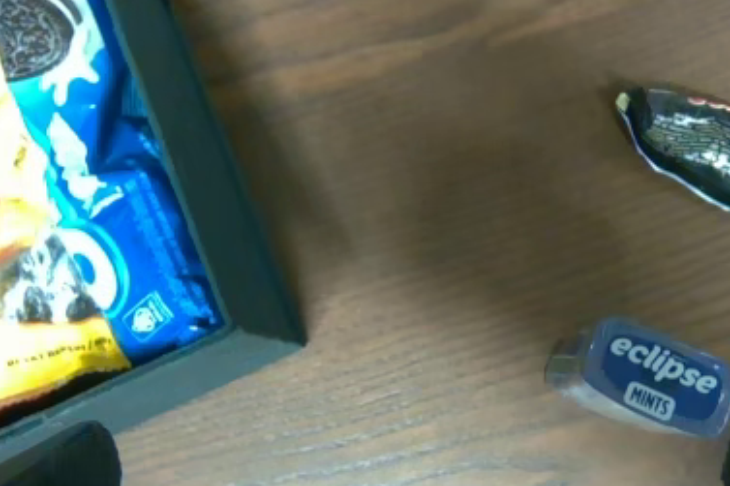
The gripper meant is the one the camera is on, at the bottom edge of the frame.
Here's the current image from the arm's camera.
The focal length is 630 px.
In the gripper's forward direction, the gap from the tips to the yellow crinkled foil snack packet seen at [24, 335] measures 0.106 meters.
To center on the yellow crinkled foil snack packet seen at [24, 335], the arm must translate left.
